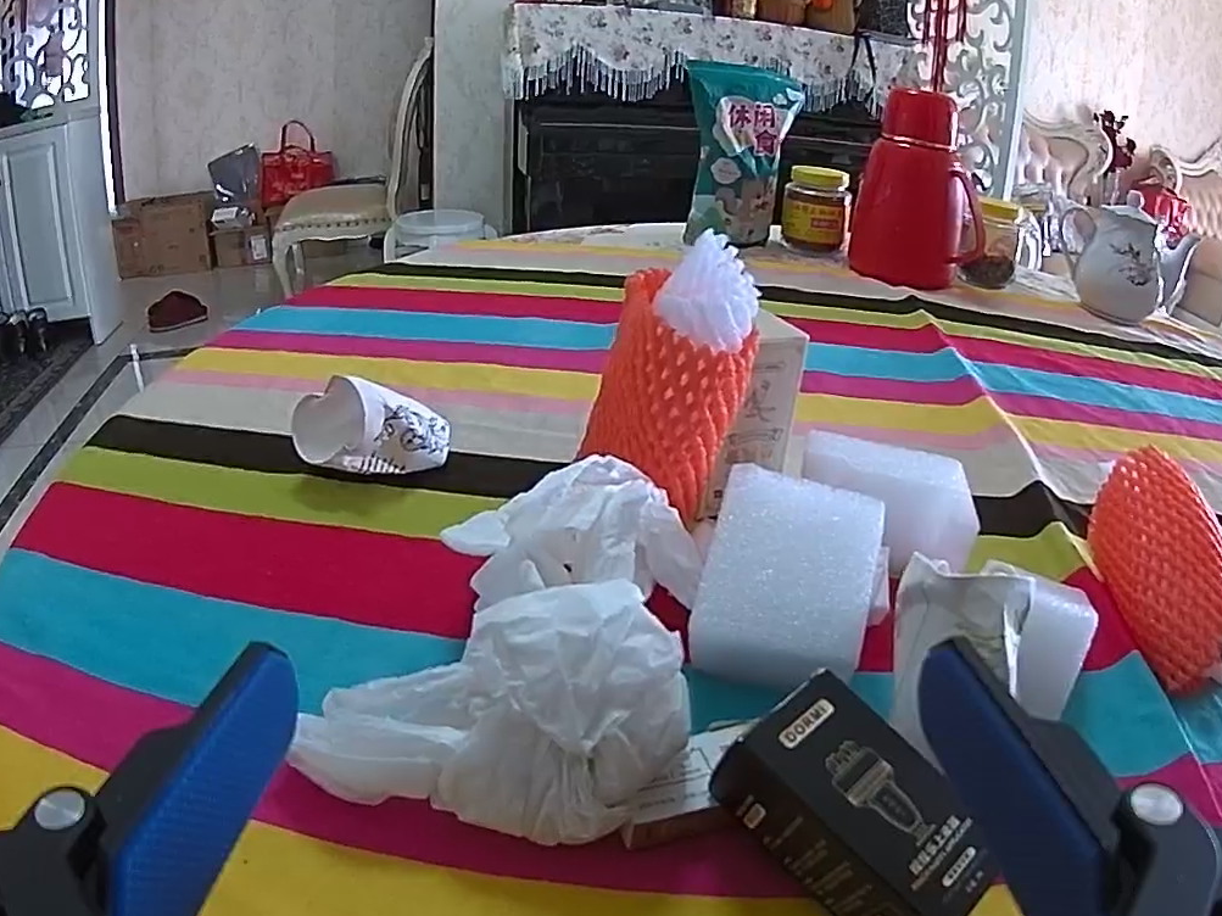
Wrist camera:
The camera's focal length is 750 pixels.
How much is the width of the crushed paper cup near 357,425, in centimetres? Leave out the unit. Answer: 4.8
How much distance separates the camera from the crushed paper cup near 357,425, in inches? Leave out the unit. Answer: 14.8
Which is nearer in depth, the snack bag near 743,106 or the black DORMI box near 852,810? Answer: black DORMI box
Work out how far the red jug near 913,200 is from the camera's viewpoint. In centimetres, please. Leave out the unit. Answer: 79.2
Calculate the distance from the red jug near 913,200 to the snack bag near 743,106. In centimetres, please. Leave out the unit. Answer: 23.3
